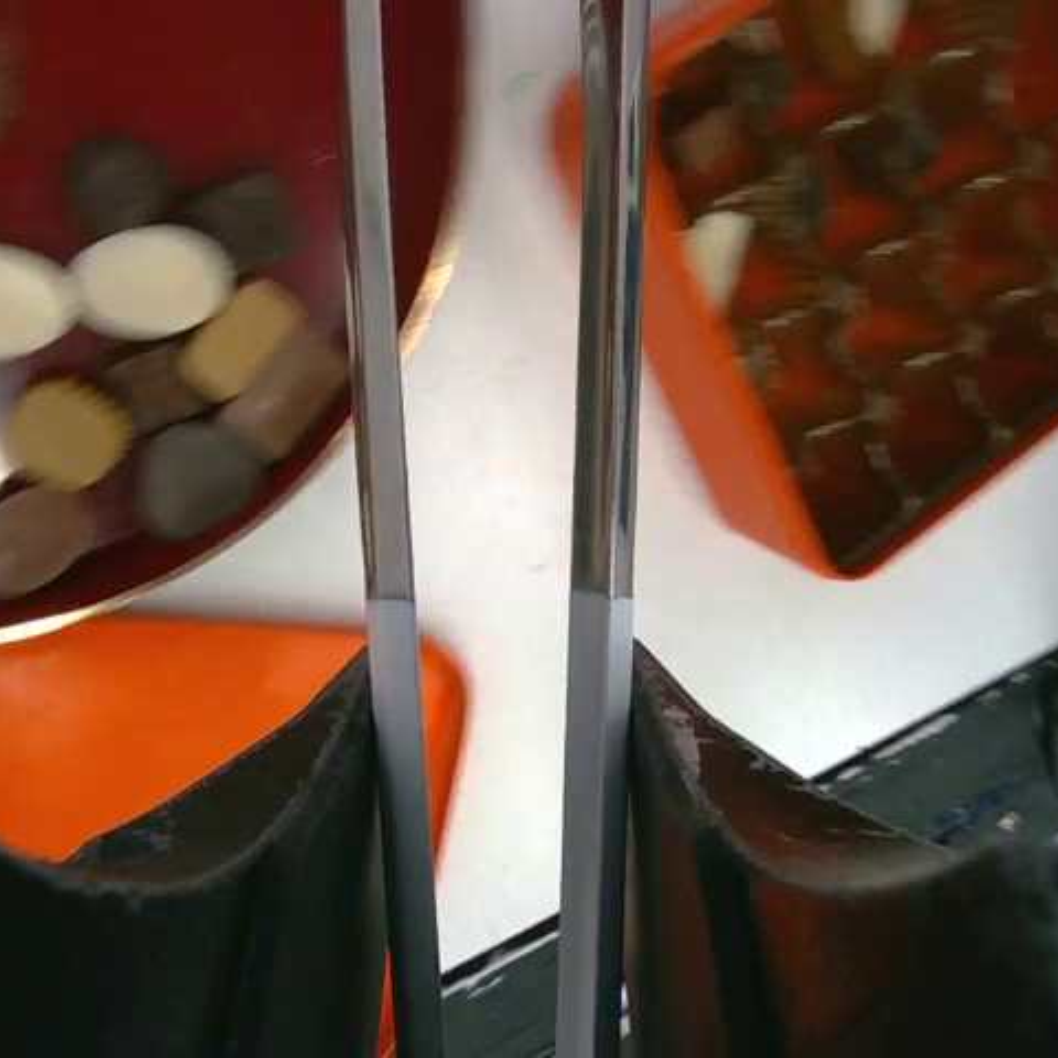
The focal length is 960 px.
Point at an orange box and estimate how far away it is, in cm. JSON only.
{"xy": [940, 170], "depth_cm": 32.5}
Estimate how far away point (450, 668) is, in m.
0.336
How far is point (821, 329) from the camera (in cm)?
32.2
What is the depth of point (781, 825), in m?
0.077
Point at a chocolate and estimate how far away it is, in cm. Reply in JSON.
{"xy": [38, 527], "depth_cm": 25.8}
